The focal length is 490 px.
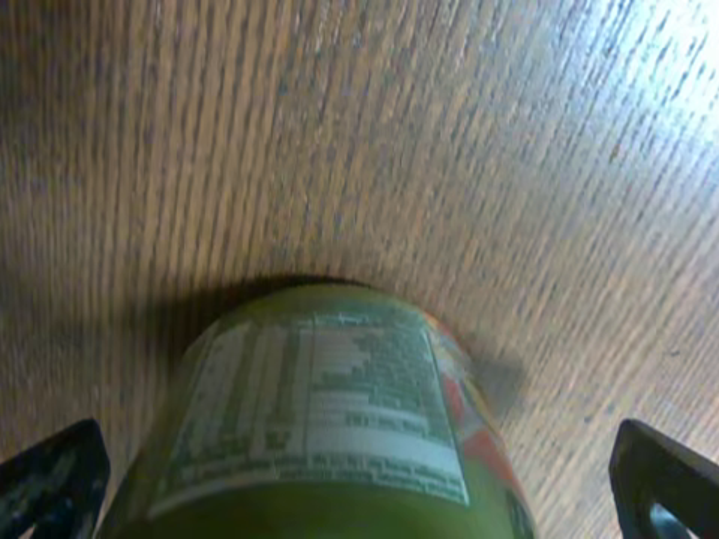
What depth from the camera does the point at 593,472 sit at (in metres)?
0.129

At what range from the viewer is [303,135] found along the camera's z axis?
0.086 metres

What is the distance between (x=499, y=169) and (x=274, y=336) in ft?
0.166

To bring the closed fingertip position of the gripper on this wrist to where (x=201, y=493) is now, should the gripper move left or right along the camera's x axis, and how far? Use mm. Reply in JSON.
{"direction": "left", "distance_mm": 18}

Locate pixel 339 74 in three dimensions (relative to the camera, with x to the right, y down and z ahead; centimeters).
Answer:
(-0.3, -3.3, 8.2)

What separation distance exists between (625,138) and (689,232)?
0.086 feet

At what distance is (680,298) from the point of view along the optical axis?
0.104 meters

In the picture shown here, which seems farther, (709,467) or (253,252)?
(253,252)

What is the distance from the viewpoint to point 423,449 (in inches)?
2.37

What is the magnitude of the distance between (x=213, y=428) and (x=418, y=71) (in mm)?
64

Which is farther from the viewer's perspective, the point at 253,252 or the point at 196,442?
the point at 253,252

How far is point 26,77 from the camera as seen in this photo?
0.080m

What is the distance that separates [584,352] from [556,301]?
0.054 feet

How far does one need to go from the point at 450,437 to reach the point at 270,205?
0.175ft

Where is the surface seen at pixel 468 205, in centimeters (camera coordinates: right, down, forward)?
(2.1, -1.2, 9.3)

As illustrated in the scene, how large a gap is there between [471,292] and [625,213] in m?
0.034

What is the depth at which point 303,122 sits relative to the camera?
85mm

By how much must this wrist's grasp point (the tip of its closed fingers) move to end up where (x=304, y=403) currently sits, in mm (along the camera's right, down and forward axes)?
(-8, -17, -31)

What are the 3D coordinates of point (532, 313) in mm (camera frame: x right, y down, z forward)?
(37, 10, 105)

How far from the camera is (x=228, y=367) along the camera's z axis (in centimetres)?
7.4

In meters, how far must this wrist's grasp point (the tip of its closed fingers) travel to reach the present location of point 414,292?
0.032

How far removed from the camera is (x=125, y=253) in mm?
95

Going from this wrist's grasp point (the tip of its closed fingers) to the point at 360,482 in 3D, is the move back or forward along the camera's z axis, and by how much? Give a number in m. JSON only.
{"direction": "back", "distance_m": 0.041}

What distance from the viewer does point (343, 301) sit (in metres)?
0.089
